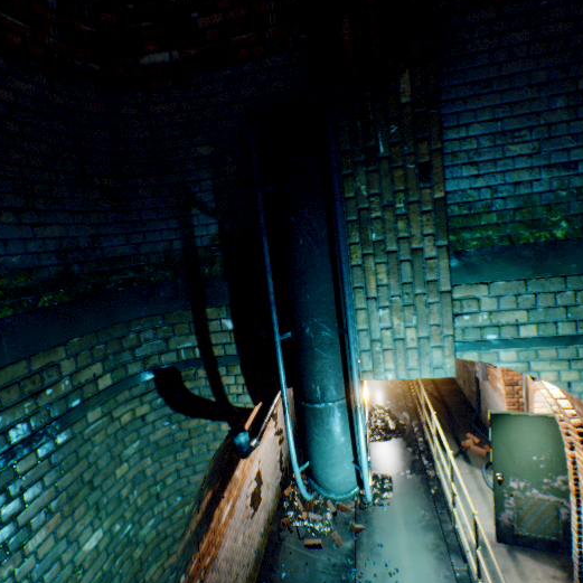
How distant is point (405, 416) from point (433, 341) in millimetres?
9445

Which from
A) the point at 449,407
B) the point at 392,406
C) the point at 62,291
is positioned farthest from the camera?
the point at 392,406

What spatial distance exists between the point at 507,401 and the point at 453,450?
201cm

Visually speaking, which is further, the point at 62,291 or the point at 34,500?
the point at 62,291

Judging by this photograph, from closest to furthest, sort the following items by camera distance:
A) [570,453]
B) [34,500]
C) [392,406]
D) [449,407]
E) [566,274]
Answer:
1. [34,500]
2. [566,274]
3. [570,453]
4. [449,407]
5. [392,406]

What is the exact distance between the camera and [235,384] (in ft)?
10.8

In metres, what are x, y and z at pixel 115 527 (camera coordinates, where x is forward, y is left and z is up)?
(2.83, 1.37, -1.83)

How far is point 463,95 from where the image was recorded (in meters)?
2.56

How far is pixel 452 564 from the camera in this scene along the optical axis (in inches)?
246

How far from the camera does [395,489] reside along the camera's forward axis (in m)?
8.28

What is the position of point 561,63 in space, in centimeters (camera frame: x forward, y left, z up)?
(242, -185, 157)

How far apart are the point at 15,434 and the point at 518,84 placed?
395 cm

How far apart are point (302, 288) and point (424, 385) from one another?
9.90 meters

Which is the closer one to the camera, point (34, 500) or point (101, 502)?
point (34, 500)

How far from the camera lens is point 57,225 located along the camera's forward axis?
2.48 meters

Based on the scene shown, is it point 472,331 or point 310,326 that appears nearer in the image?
point 310,326

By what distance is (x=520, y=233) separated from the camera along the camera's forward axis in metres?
2.67

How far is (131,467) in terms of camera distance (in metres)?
3.01

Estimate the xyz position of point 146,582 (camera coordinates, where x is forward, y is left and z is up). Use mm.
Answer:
(3090, 1230, -2456)

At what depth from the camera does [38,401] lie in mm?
2256

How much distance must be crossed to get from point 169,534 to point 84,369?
183cm

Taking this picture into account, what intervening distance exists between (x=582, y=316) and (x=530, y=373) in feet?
1.85

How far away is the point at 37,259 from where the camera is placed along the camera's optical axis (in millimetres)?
2321
